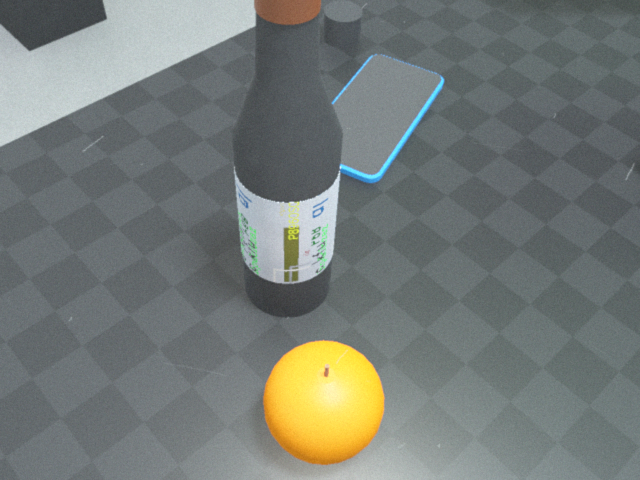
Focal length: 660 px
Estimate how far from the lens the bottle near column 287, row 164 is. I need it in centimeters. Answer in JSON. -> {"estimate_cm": 33.6}
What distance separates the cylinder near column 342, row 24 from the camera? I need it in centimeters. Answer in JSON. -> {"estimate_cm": 62.0}
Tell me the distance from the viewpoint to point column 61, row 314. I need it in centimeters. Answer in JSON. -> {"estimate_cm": 44.0}
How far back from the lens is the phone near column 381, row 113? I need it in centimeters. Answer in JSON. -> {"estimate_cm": 56.9}
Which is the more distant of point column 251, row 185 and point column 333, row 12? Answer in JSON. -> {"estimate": "point column 333, row 12"}
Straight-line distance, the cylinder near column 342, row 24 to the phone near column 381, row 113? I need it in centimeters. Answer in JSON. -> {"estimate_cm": 11.1}
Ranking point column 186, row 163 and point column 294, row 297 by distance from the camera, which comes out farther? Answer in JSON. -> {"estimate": "point column 186, row 163"}
